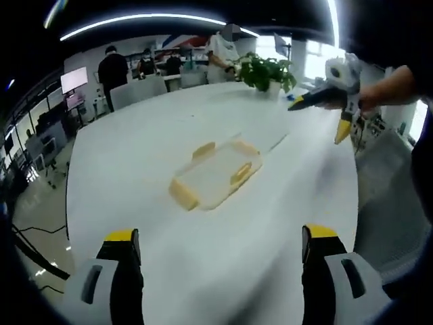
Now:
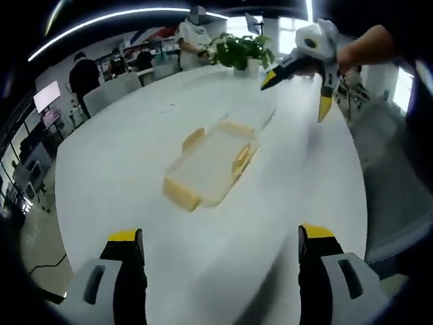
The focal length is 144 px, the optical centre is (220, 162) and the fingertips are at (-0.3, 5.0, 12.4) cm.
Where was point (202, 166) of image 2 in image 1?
[207, 175]
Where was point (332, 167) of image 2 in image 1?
[329, 194]
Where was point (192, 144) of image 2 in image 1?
[202, 155]
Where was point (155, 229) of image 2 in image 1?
[154, 223]
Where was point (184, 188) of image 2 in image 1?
[187, 190]
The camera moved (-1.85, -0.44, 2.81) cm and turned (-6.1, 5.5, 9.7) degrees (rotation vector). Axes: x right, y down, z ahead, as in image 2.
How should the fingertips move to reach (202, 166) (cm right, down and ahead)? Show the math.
Same point in image 1: (207, 175)
Lens distortion: small
Corrected for the turn = (207, 175) rotated by (6.1, -5.5, -9.7) degrees = (194, 163)
Disparity in x = 194 − 202 = -8 px, too small to triangulate
Depth by eye ≈ 24.0 cm
Right of the camera = (x − centre x) × depth ÷ focal length = (202 − 220) × 24.0 ÷ 144 = -3.0 cm
Down from the camera = (y − centre y) × depth ÷ focal length = (166 − 162) × 24.0 ÷ 144 = 0.7 cm
From the fingertips = (right, down, depth) − fingertips = (-3.0, 0.7, 24.0) − (-0.3, 5.0, 12.4) = (-2.7, -4.3, 11.6) cm
If I closed now, would that point be between the fingertips? no
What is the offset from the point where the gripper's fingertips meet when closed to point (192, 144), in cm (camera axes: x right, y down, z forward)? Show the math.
Same point in image 1: (202, 155)
Lens distortion: small
Corrected for the turn = (202, 155) rotated by (6.1, -5.5, -9.7) degrees = (185, 144)
Disparity in x = 185 − 192 = -7 px, too small to triangulate
Depth by eye ≈ 26.0 cm
Right of the camera ≈ -5.2 cm
Down from the camera ≈ -3.2 cm
From the fingertips = (right, down, depth) − fingertips = (-5.2, -3.2, 26.0) − (-0.3, 5.0, 12.4) = (-4.9, -8.2, 13.6) cm
If I closed now, would that point be between the fingertips? no
